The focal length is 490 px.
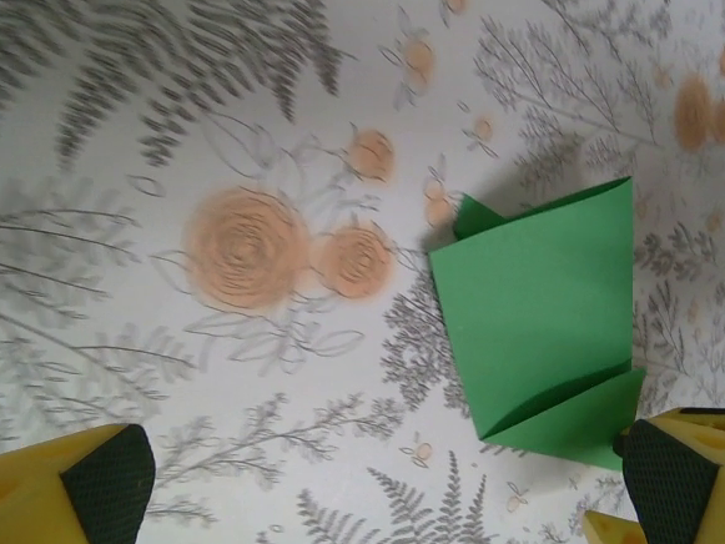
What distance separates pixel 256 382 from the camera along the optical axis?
0.167m

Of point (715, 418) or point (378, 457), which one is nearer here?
point (378, 457)

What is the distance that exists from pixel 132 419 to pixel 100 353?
0.023 meters

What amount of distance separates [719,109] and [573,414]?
231 mm

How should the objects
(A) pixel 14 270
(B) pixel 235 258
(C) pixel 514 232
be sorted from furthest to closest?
1. (C) pixel 514 232
2. (B) pixel 235 258
3. (A) pixel 14 270

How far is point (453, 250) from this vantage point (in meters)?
0.197

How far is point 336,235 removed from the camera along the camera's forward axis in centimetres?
17.6

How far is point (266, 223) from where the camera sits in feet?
0.533

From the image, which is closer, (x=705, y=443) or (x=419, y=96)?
(x=705, y=443)

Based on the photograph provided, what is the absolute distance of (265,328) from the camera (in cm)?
16.6

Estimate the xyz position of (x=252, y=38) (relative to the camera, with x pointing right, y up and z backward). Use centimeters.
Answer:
(-3.5, 7.4, -15.3)

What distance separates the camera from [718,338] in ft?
1.134

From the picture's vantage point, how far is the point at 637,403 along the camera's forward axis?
0.880ft

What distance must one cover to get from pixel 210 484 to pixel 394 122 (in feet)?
0.471

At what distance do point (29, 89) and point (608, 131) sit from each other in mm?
251

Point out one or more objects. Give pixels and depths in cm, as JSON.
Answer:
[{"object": "paper", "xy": [542, 305], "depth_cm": 22.2}]

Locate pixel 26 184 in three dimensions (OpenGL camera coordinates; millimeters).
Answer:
(-88, 23, -128)

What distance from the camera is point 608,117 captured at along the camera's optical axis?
0.250m
